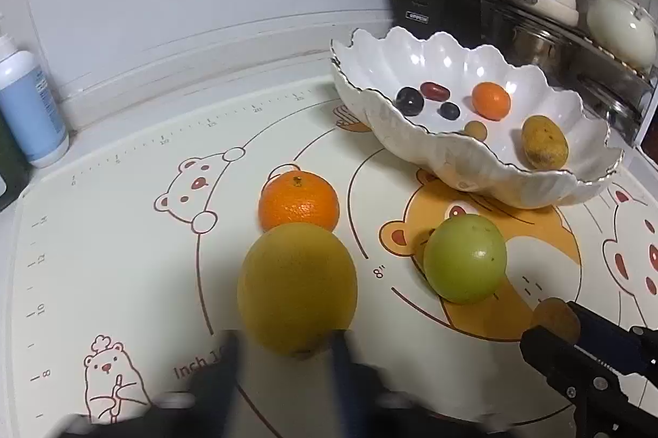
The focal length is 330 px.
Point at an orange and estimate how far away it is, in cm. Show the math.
Pixel: (298, 201)
Endpoints: (259, 199), (338, 199)
Span in the image = 338 - 259 = 79 px
True span: about 4.5 cm
Depth = focal length * true span / span in the image = 330 * 4.5 / 79 = 18.8 cm
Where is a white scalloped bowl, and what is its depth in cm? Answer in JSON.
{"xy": [424, 148], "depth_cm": 18.3}
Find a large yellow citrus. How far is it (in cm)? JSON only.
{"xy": [297, 286], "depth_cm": 12.5}
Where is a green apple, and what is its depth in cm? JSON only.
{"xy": [465, 258], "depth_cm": 14.6}
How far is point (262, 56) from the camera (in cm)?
39.3
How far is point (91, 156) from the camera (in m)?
0.287
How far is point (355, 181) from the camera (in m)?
0.236
